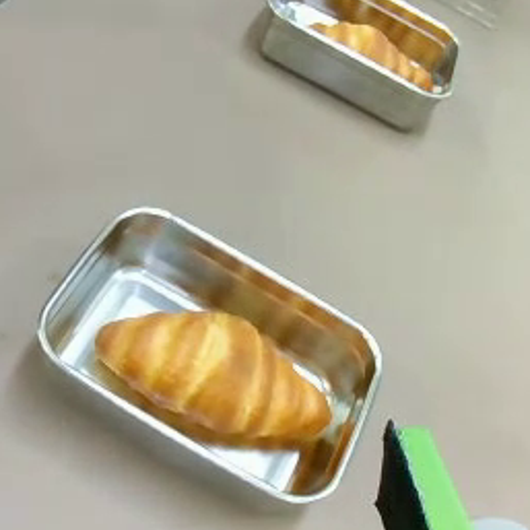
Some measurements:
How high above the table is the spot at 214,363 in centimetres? 4.3 cm.
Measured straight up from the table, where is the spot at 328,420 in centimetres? 2.2 cm.
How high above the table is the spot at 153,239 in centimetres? 3.8 cm.
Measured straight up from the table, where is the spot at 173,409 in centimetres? 2.7 cm.
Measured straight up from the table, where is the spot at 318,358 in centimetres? 2.6 cm.
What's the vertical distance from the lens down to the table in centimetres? 40.7 cm.
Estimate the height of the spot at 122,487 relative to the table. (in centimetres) 0.0 cm.
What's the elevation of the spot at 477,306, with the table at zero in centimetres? 0.0 cm.
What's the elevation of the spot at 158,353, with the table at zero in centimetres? 3.4 cm.
